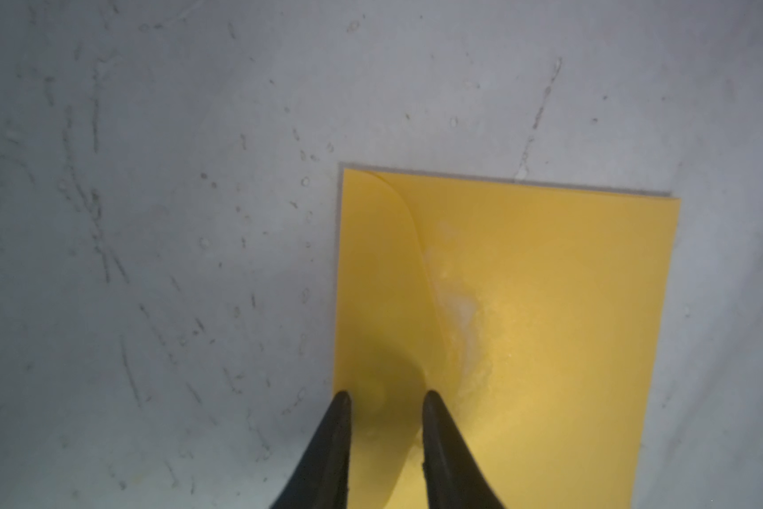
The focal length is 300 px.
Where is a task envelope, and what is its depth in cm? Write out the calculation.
Position in the image: (547, 344)
Edge pixels: (335, 337), (653, 365)
Apparent size = sqrt((653 - 335)**2 + (365 - 337)**2) = 319 px
Physical size ~ 11.1 cm
Depth = focal length * physical size / apparent size = 300 * 11.1 / 319 = 10.4 cm
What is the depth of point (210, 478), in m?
0.098
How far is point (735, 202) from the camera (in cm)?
10.2
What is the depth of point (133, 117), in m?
0.086
